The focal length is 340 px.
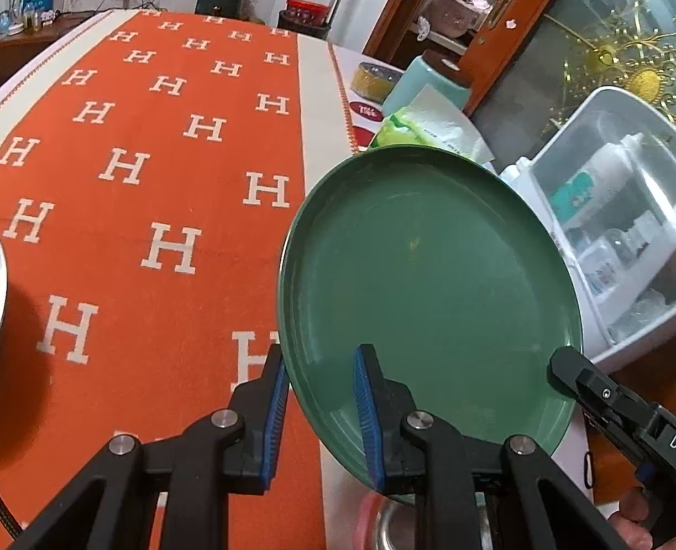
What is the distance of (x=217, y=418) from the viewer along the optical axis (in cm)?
7.5

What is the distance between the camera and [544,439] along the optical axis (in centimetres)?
13.6

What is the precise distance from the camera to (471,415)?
0.467 ft

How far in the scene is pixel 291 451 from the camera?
0.685ft

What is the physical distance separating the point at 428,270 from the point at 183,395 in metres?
0.172

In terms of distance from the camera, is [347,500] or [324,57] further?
[324,57]

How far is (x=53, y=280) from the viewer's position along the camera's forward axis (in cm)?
19.4

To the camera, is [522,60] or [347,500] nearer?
[347,500]

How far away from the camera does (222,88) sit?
0.398 m

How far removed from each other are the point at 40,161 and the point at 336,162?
1.119 feet

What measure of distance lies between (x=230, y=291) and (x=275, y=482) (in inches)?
5.74

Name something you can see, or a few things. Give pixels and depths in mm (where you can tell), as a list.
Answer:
- white lidded storage box (651, 238)
- green plate (430, 293): 160 mm

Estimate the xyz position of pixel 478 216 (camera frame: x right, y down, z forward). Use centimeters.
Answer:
(8.2, -3.4, 18.5)

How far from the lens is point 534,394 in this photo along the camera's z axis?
0.153 meters

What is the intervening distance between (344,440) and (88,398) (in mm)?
177

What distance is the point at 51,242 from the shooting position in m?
0.207

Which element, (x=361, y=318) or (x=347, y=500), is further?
(x=347, y=500)

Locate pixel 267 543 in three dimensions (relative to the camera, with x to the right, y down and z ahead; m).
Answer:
(-0.042, 0.174, 0.167)
